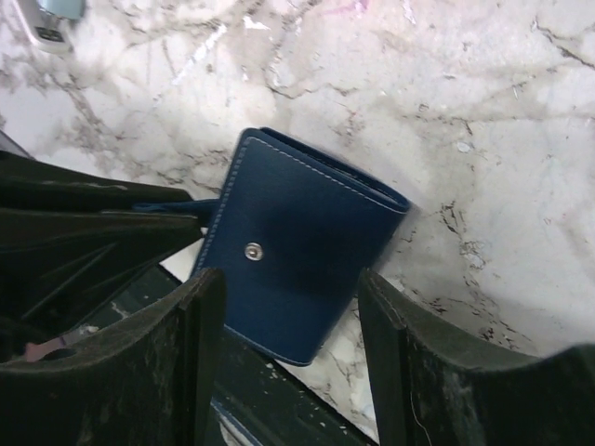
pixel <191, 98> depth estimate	0.255 metres.
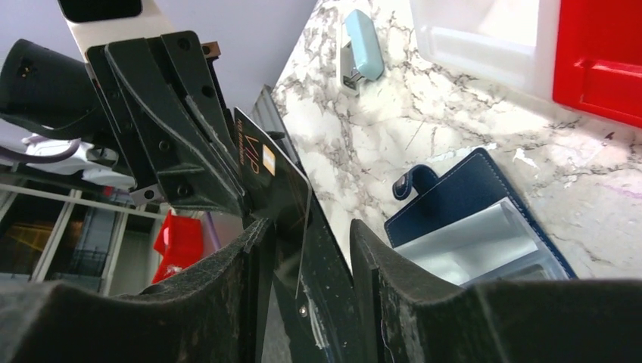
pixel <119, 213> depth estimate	2.360 metres.
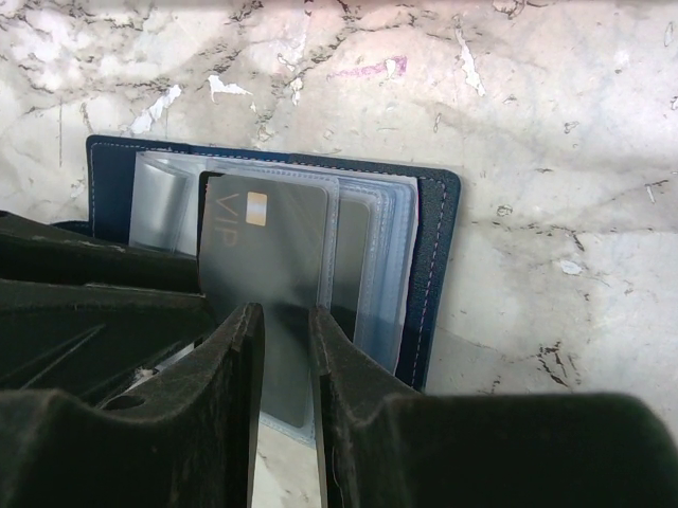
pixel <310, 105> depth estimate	0.155 metres.
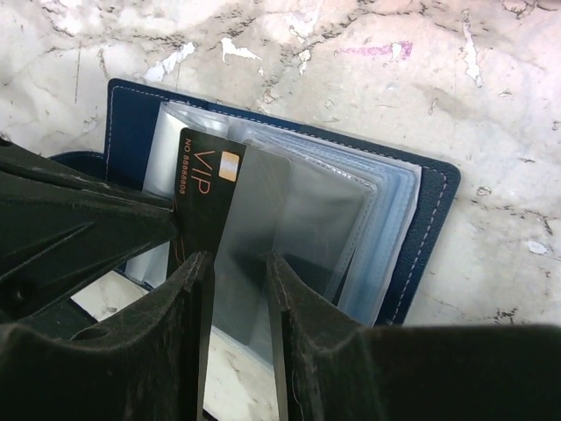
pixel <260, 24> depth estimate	0.150 metres.
